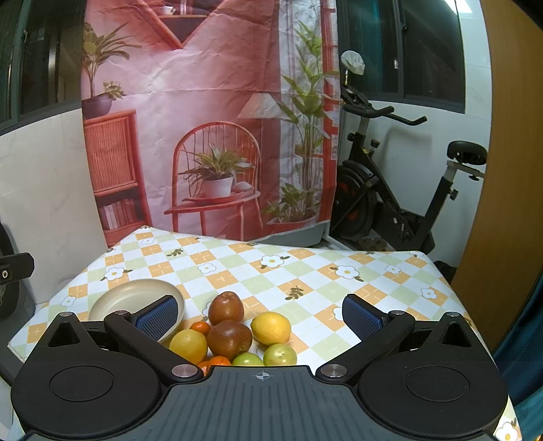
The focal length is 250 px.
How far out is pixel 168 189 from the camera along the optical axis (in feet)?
3.217

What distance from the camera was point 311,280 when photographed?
1.764 ft

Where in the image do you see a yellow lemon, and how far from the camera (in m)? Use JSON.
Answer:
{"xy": [272, 329], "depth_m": 0.359}

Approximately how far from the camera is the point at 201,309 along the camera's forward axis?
0.459 metres

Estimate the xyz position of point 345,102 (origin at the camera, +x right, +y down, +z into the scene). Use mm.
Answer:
(486, -765, 1229)

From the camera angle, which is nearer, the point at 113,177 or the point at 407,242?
the point at 113,177

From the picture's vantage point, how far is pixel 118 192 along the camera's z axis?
86.7cm

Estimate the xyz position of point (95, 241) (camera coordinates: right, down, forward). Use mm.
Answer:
(-871, 21, 1143)

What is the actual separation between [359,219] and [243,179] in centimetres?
76.3

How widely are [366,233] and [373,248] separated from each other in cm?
12.9

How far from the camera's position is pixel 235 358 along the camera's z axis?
0.321 meters

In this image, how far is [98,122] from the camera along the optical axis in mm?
719

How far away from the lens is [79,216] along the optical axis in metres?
1.053

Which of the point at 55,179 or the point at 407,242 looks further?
the point at 407,242

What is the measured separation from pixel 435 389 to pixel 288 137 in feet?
4.087

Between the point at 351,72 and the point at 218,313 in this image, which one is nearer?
the point at 218,313

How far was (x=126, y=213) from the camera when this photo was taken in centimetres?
91.6

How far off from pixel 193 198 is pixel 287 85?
691mm

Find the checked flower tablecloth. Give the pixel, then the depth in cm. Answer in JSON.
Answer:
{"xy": [306, 267], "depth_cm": 58.6}
